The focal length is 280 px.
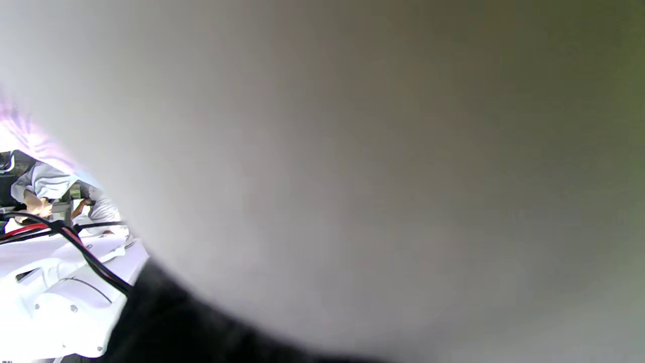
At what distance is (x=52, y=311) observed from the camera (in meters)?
0.232

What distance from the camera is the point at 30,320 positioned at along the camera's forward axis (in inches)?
9.04

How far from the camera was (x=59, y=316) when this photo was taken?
0.761ft
